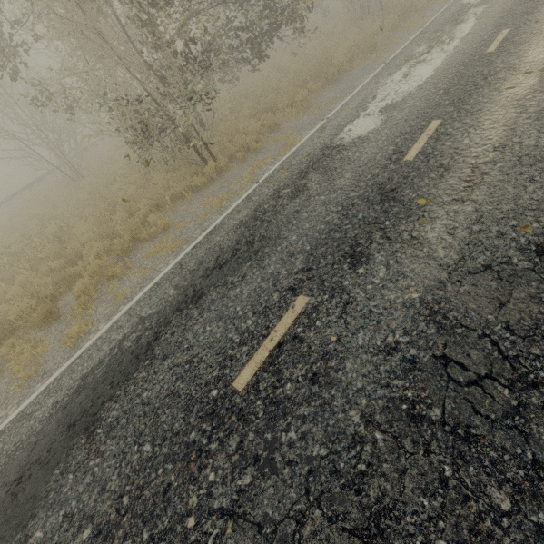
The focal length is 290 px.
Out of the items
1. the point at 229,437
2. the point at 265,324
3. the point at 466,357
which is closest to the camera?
the point at 466,357

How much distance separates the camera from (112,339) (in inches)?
209

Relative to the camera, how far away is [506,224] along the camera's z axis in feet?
12.0

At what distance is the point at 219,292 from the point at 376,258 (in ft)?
8.39

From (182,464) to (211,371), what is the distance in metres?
1.04

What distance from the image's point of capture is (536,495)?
2.06 metres

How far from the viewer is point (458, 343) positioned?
2.92 metres

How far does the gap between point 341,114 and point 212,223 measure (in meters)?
5.17

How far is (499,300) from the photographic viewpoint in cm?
306

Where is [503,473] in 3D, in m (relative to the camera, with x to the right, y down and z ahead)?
(1.71, 1.49, 2.19)

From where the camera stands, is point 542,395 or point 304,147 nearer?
point 542,395

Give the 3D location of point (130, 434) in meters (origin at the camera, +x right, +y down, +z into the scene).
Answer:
(-1.78, 2.03, 3.62)

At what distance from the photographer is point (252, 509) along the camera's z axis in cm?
258

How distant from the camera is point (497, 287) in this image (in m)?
3.17

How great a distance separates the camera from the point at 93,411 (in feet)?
13.7

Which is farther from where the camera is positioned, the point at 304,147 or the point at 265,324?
the point at 304,147

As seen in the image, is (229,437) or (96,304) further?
(96,304)

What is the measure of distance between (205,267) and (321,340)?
3.05 meters

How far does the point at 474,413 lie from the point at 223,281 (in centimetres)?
381

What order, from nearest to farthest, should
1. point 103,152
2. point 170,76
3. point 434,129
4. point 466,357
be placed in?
point 466,357 < point 434,129 < point 170,76 < point 103,152

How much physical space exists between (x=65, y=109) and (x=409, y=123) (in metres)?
13.3

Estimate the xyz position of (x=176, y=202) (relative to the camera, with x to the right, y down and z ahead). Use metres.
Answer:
(-3.22, -2.36, 9.71)

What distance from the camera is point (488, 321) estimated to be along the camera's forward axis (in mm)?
2964
